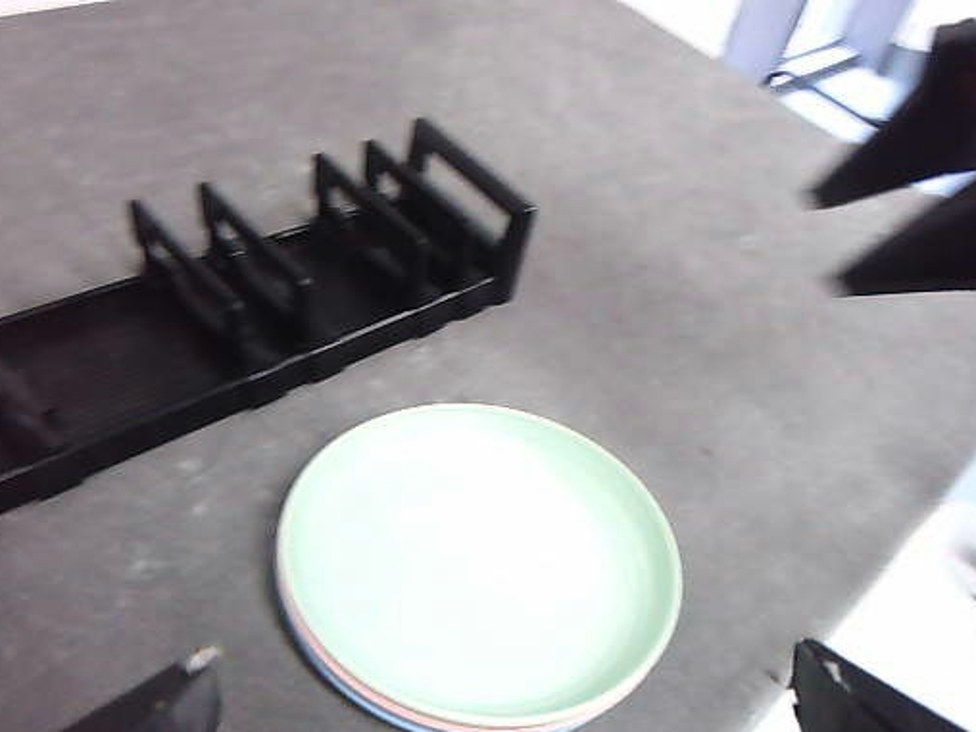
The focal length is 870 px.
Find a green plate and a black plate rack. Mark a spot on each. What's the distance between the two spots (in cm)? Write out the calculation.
Green plate: at (479, 561), depth ~ 47.6 cm
Black plate rack: at (0, 412), depth ~ 45.0 cm
Offset in the image plane ~ 25.7 cm
Depth offset = 47.6 - 45.0 = 2.6 cm
Total distance = sqrt(offset in the image plane**2 + depth offset**2) = sqrt(25.7**2 + 2.6**2) = 25.8 cm
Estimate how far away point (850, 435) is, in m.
0.631
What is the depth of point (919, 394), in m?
0.682
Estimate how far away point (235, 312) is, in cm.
46.9
